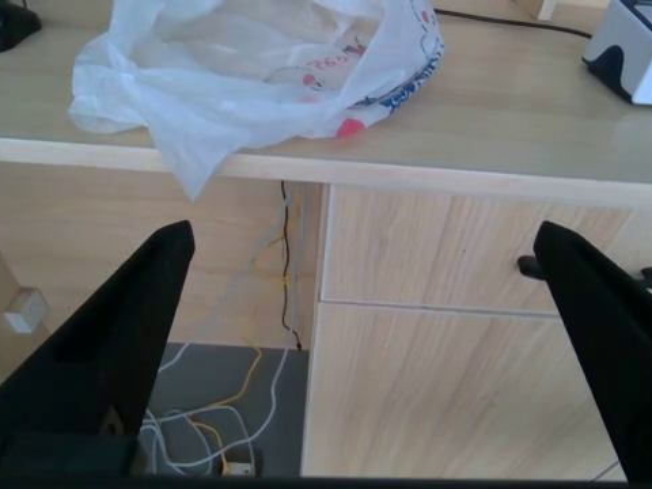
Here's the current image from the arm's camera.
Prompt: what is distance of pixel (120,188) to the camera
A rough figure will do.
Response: I'd estimate 91 cm.

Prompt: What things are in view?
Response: A white plastic bag, a wooden desk with drawers, several cables, and black gripper fingers.

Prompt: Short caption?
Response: Plastic bag on a wooden desk

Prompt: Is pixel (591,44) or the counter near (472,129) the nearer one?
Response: The counter near (472,129) is in front.

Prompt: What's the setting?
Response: A light wood desk, indoors

